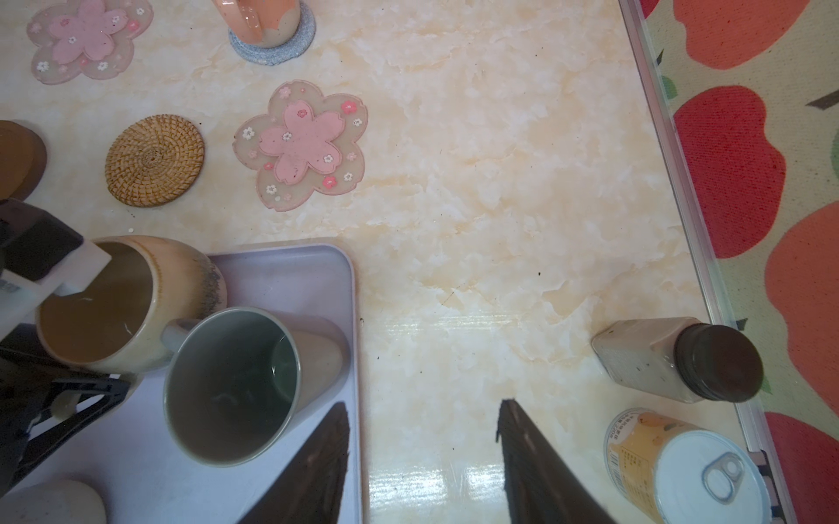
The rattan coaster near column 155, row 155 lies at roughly 330 millimeters from the camera.
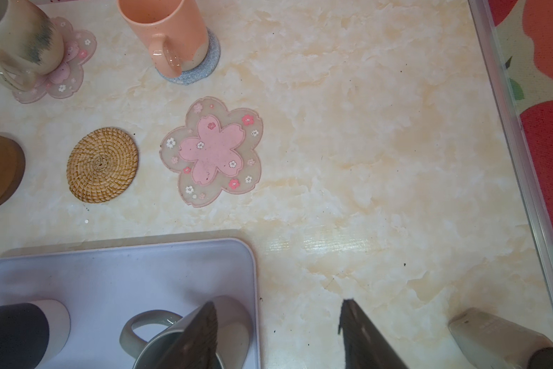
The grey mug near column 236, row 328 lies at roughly 251 millimeters from the camera.
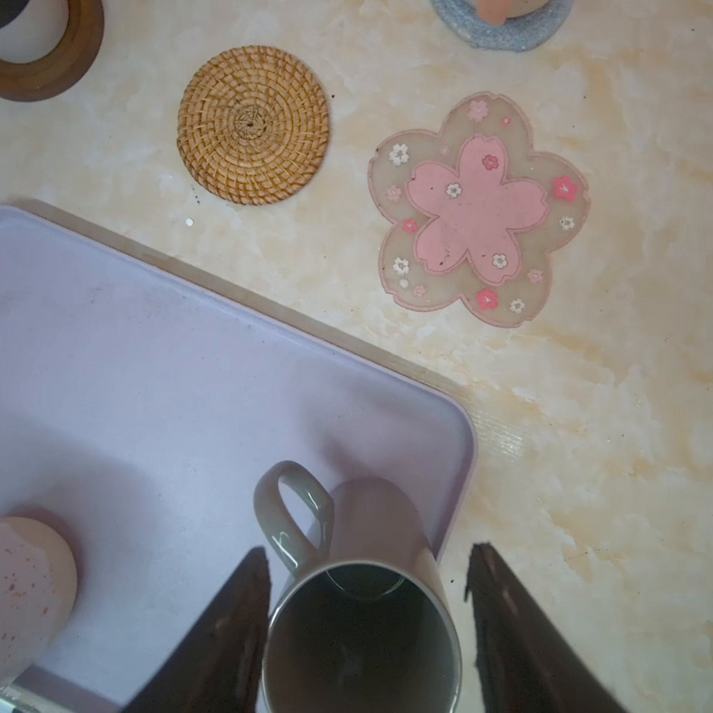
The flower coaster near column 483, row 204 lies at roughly 281 millimeters from the camera.
